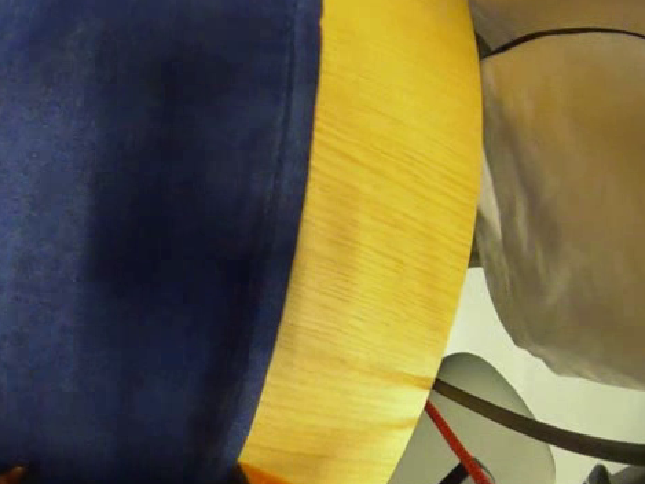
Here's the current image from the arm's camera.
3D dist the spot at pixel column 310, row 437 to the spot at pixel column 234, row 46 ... 0.177 meters
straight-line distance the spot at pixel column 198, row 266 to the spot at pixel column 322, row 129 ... 0.079 meters
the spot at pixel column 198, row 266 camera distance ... 0.142 meters
